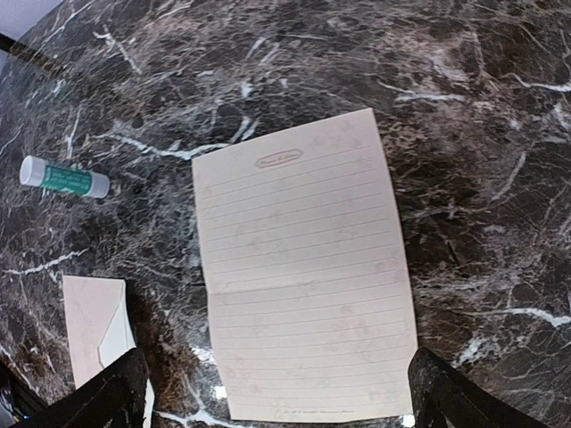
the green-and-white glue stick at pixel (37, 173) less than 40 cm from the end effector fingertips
Yes.
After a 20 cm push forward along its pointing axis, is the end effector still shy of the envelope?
No.
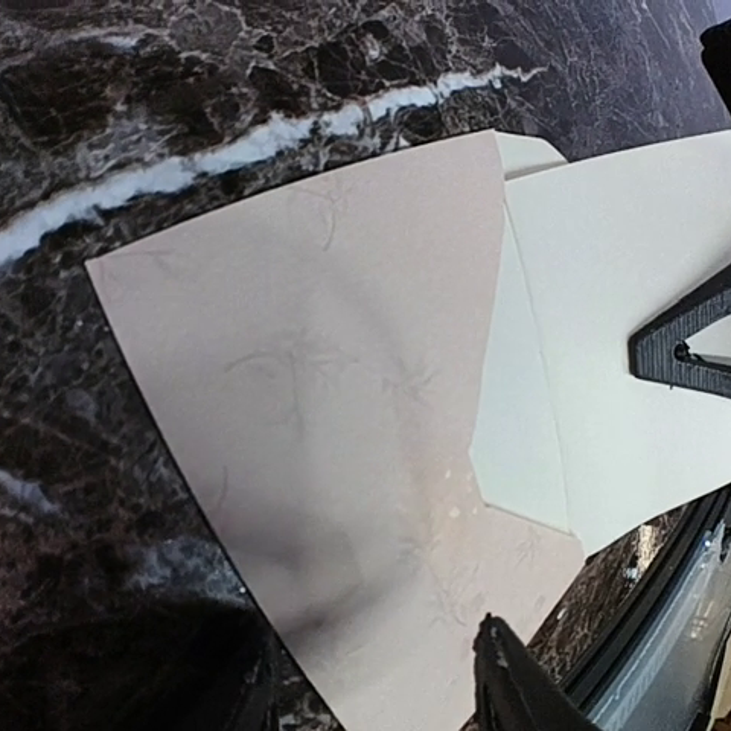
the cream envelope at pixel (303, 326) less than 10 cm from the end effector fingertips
Yes.
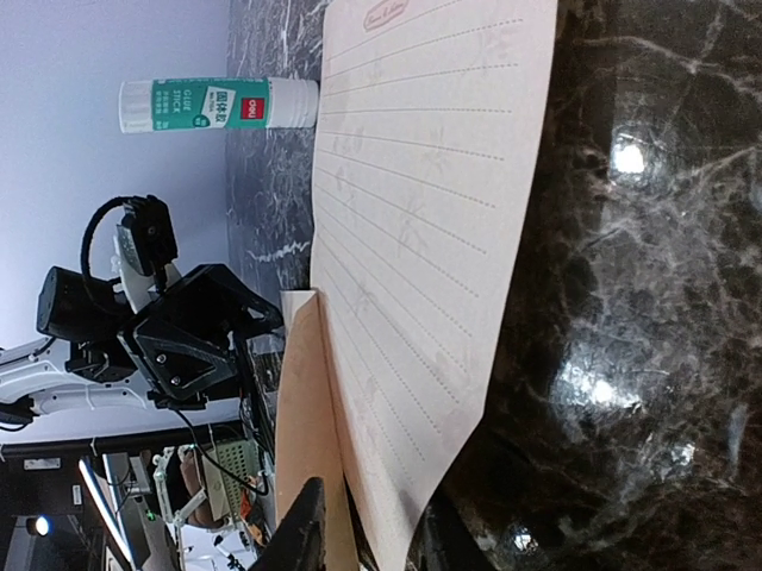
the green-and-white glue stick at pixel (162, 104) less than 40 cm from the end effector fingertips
Yes.
